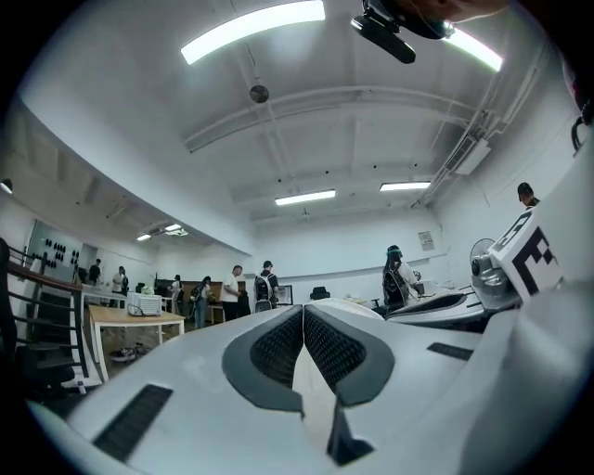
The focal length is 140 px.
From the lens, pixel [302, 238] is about 12.4 feet away.
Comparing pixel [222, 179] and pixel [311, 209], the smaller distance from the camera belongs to pixel [222, 179].
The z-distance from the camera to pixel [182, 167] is 5.4 feet.
